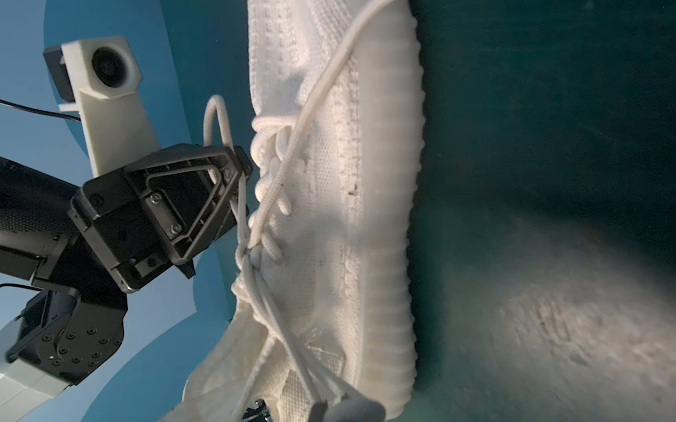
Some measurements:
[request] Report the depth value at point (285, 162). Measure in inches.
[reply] It's 5.7 inches away.
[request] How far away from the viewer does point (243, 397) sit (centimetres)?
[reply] Looks like 14.6 centimetres.
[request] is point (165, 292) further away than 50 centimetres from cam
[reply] yes
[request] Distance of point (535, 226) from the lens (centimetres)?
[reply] I'd estimate 10.0 centimetres.
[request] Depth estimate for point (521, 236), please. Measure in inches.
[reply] It's 4.1 inches away.
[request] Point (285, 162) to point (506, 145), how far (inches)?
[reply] ~3.2 inches
